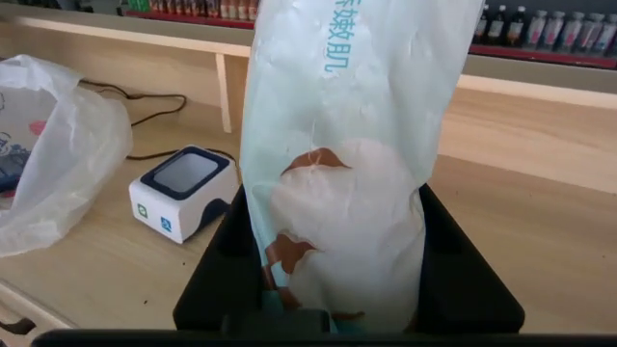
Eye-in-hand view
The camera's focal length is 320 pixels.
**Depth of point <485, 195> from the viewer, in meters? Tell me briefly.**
0.496 meters from the camera.

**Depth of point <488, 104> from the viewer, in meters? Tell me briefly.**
0.501 meters from the camera.

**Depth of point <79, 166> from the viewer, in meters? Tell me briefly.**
0.392 meters from the camera.

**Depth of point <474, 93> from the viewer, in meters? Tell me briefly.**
0.499 meters from the camera.

